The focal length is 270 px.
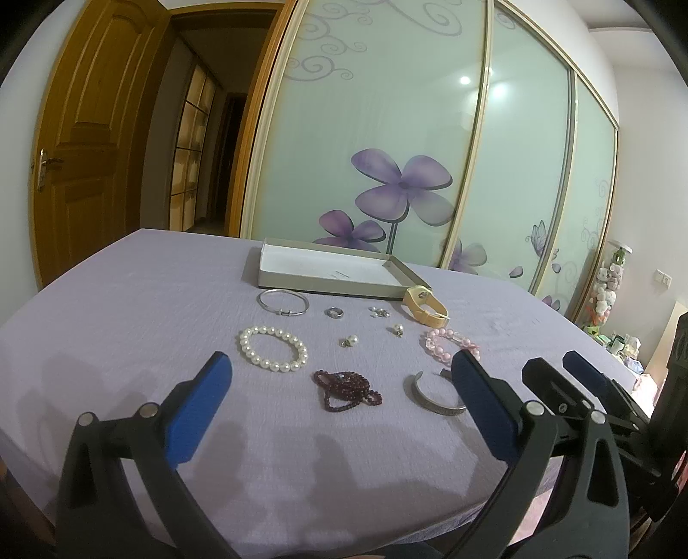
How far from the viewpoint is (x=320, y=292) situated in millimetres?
412

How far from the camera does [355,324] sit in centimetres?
34.5

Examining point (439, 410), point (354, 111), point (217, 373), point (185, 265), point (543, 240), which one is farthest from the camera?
point (543, 240)

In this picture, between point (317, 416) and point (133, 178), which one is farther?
point (133, 178)

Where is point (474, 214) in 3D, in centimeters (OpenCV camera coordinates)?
(60.2, -29.9, 107.2)

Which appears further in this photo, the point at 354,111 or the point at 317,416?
the point at 354,111

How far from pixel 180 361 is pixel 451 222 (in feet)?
3.565

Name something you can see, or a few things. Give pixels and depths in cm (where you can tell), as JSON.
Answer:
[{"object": "silver bangle", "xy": [283, 302]}, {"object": "white pearl bracelet", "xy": [273, 348]}, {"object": "shallow grey box", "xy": [331, 275]}, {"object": "silver cuff", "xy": [434, 396], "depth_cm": 24.1}, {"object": "ring", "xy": [334, 313]}, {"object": "dark red bead strand", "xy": [346, 389]}]

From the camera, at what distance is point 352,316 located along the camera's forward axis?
0.365 metres

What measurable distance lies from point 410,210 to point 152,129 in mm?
1952

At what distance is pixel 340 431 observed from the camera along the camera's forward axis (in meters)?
0.184

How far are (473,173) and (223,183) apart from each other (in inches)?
139.90

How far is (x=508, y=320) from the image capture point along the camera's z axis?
0.468 m

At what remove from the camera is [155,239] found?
1.541 ft

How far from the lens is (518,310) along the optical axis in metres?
0.542

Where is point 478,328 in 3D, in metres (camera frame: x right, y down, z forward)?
(0.233, 0.083, 0.407)

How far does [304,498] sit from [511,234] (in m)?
1.434

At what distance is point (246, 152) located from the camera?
0.770 m
